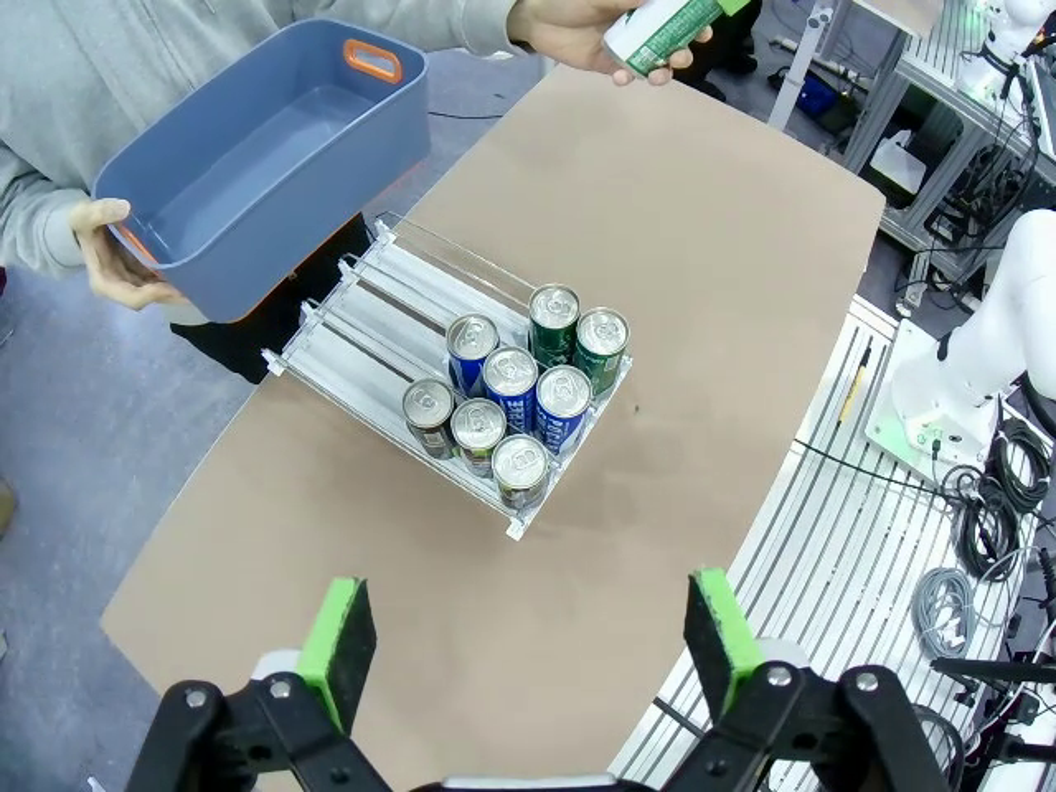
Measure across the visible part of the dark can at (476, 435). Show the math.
Physical size ~ 4.3 cm
Opposite edges: (453, 428), (497, 442)
Size in pixels = sqrt((497 - 453)**2 + (442 - 428)**2) = 46 px
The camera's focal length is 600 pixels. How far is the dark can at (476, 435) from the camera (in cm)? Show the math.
Distance from the camera = focal length * physical size / size in pixels = 600 * 4.3 / 46 = 56.1 cm
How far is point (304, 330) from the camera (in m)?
0.714
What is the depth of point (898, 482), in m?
0.794
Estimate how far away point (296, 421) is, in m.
0.682
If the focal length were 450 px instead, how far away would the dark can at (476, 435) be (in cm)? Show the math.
Distance from the camera = focal length * physical size / size in pixels = 450 * 4.3 / 46 = 42.1 cm
